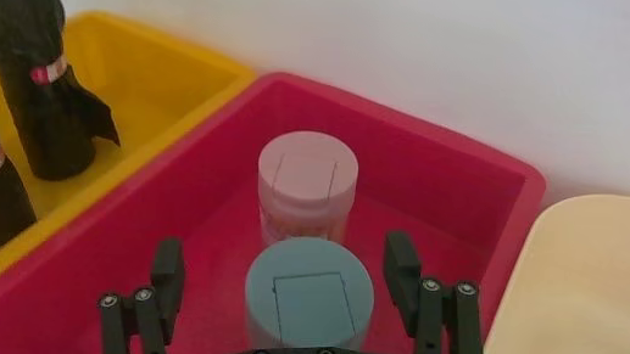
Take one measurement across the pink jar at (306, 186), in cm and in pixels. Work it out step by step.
Physical size ≈ 4.7 cm
Opposite edges: (257, 188), (356, 184)
Size in the image = √((356 − 257)² + (188 − 184)²) = 99 px
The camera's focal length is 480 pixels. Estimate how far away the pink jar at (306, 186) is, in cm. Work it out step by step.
Distance from the camera = focal length × physical size ÷ size in the image = 480 × 4.7 ÷ 99 = 22.8 cm
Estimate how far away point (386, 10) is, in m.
0.27
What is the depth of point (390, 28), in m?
0.27
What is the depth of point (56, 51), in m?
0.28
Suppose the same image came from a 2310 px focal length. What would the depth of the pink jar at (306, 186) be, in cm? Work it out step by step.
Distance from the camera = focal length × physical size ÷ size in the image = 2310 × 4.7 ÷ 99 = 109.7 cm
